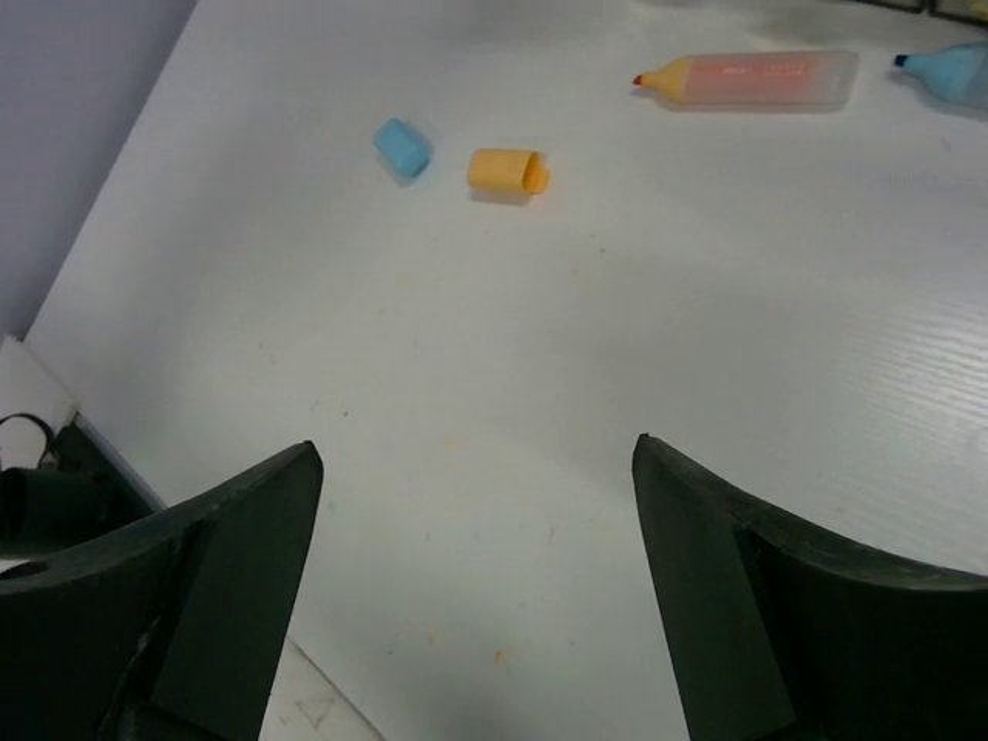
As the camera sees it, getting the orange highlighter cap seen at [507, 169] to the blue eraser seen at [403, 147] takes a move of 2.5 inches to the left, 1.2 inches up and 1.8 inches forward.
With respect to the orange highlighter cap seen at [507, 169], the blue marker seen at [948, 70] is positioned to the right in the frame.
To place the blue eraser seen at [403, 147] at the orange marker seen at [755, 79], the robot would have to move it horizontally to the right in the image.
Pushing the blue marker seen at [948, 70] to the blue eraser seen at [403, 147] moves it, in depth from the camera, farther
